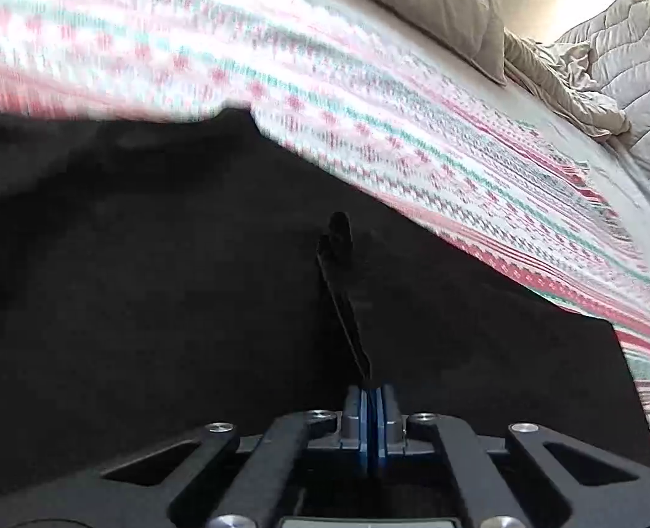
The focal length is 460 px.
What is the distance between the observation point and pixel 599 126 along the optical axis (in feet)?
3.847

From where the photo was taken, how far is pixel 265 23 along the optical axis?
42.2 centimetres

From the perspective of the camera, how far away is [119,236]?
0.517ft

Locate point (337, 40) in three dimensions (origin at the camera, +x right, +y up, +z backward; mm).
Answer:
(11, 263, -493)

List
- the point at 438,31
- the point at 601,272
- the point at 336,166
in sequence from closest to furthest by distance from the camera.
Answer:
1. the point at 336,166
2. the point at 601,272
3. the point at 438,31

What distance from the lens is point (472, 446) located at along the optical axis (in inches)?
3.28

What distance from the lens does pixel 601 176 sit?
892 millimetres

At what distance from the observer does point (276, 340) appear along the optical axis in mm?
169

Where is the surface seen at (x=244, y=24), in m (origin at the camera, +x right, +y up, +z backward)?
(-0.081, 0.230, -0.392)

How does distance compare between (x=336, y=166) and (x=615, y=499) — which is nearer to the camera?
(x=615, y=499)

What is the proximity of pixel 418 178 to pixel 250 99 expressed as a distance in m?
0.145

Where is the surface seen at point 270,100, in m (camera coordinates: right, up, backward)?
(-0.041, 0.119, -0.317)

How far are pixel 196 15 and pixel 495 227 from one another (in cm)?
32.7

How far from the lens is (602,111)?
117.3 cm

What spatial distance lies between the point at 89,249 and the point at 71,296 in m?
0.020

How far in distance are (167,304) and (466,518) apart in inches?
4.91

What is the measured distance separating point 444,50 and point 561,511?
35.19 inches

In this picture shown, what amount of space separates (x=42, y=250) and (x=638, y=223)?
106.3 centimetres

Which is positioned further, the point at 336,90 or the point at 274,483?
the point at 336,90

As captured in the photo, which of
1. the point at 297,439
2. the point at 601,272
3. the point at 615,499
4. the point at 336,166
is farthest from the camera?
the point at 601,272

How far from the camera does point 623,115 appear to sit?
3.874 ft

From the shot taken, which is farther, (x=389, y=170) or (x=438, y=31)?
(x=438, y=31)

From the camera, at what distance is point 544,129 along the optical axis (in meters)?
0.825
